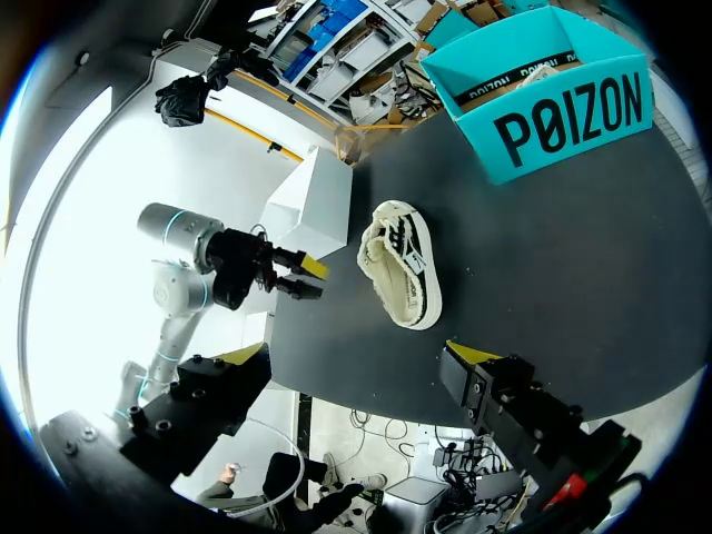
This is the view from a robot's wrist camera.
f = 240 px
less depth (pixel (416, 71) vs pixel (314, 207)) ... pixel (314, 207)
less depth (pixel (392, 155) vs pixel (353, 156)) ... pixel (392, 155)
less depth (pixel (388, 392) vs pixel (231, 150)) ... pixel (388, 392)
Euclidean pixel (231, 150)–pixel (353, 156) (meters) ... 1.2
range to pixel (209, 196) (meters) ... 1.5
